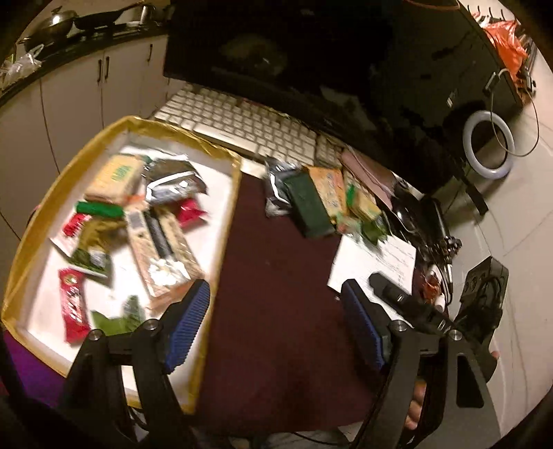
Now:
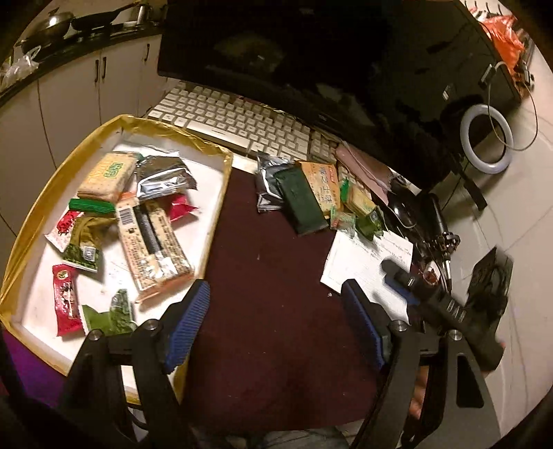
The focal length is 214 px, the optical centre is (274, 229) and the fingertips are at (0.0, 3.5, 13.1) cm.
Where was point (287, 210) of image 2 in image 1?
[295, 216]
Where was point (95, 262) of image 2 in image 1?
[104, 267]
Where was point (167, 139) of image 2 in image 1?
[174, 142]
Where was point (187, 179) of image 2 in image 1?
[197, 183]
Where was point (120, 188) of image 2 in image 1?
[128, 191]
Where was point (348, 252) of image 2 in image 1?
[354, 257]
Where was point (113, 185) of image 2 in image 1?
[122, 188]
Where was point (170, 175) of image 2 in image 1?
[180, 179]
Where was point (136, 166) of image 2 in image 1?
[144, 169]
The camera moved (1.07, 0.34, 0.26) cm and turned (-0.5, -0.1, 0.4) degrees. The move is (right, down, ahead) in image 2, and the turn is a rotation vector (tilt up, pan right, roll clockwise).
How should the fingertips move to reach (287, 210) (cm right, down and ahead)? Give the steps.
Match in image 1: (295, 216)
Lens distortion: small
Corrected for the turn = (295, 216) rotated by (0.5, 0.1, -0.4) degrees = (295, 214)
Parallax in x = 295 - 287 = 8 px, too small to triangulate
Estimated depth ≈ 27.4 cm
Right of the camera = (x - centre x) × depth / focal length = (287 - 274) × 27.4 / 214 = 1.7 cm
Down from the camera = (y - centre y) × depth / focal length = (210 - 229) × 27.4 / 214 = -2.4 cm
Offset = (right, down, depth) - fingertips = (1.7, -2.4, 27.4) - (0.0, 3.5, 13.1) = (1.7, -5.9, 14.3) cm
Between the fingers? no
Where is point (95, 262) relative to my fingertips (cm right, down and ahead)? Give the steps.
Match in image 1: (104, 267)
Lens distortion: too large to triangulate
Estimated depth ≈ 13.3 cm
Right of the camera ≈ -15.4 cm
Down from the camera ≈ 2.8 cm
Offset = (right, down, depth) - fingertips = (-15.4, 2.8, 13.3) - (0.0, 3.5, 13.1) = (-15.4, -0.7, 0.2) cm
Between the fingers? no
